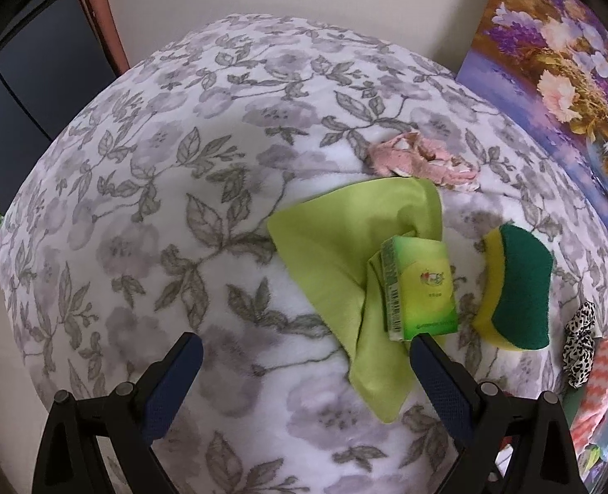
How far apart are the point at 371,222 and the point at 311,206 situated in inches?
1.74

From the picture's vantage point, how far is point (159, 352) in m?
0.150

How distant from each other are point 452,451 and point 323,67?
421 mm

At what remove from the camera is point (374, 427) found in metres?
0.134

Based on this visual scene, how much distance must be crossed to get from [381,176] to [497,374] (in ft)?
0.617

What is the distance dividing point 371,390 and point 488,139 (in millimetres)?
303

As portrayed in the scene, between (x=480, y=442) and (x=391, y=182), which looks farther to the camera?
(x=391, y=182)

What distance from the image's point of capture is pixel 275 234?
17.1 centimetres

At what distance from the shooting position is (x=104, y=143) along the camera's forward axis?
0.755 feet

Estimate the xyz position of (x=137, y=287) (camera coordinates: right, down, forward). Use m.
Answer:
(-0.130, 0.030, 0.167)

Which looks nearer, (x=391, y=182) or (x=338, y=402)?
(x=338, y=402)

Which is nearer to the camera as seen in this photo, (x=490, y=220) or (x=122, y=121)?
(x=490, y=220)

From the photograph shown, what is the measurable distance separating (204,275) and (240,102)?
0.189m

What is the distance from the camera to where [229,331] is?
0.158 m

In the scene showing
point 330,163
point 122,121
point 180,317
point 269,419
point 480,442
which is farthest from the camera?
point 122,121

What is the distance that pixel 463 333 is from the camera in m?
0.157

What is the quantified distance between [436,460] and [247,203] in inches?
9.75

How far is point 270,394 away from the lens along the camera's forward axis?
5.65 inches

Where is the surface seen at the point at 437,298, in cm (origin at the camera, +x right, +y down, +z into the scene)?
(8.2, 3.0, 13.9)

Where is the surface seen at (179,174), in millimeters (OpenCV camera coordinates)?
(-111, -67, 203)

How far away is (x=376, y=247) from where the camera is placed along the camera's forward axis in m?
0.175

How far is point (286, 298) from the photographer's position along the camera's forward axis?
16.7cm

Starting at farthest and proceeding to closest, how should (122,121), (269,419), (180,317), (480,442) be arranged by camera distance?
(122,121)
(180,317)
(269,419)
(480,442)
